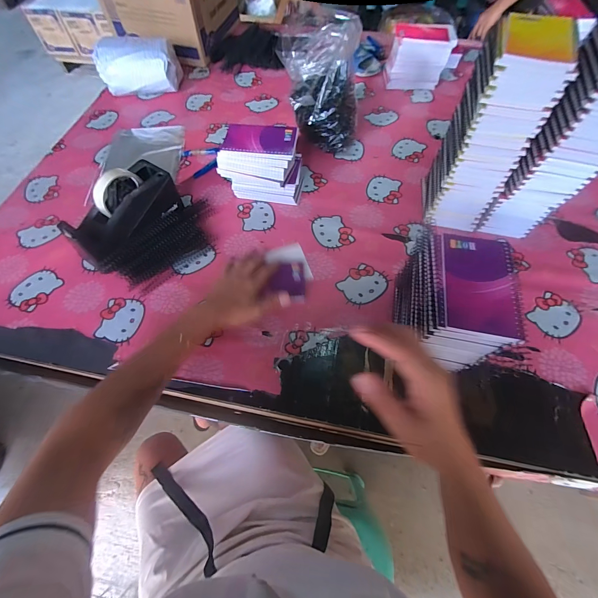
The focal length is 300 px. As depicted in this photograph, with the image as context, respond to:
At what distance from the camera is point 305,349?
1.588ft

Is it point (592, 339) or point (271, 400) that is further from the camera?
point (592, 339)

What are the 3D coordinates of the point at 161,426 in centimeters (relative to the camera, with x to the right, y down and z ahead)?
(-55.9, 51.5, 122.7)

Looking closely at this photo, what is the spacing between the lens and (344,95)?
0.63 metres

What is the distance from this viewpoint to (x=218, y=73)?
0.91m

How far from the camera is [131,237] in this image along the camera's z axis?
0.54m

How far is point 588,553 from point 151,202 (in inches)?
70.13

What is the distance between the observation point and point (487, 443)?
0.44 metres

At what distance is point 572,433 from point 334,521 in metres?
0.38

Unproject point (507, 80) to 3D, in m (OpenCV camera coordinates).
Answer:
(0.268, -0.281, 0.394)

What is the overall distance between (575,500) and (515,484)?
0.18 meters

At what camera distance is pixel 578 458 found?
41.9 cm

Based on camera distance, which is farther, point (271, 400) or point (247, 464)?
point (247, 464)

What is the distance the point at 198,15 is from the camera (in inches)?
32.89

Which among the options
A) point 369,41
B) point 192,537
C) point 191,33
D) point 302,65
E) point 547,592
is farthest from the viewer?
point 369,41

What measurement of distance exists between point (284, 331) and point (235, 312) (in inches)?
3.52

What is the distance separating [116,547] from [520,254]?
1559 millimetres

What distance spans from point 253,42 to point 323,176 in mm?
602

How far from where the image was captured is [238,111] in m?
0.82

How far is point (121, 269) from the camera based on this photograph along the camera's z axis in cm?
52.7

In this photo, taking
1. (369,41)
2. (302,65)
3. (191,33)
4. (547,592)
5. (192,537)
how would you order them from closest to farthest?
(547,592), (192,537), (302,65), (191,33), (369,41)

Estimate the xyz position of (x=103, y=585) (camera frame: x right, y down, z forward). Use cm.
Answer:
(-68.7, 100.8, 106.5)

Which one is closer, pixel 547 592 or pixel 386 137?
pixel 547 592
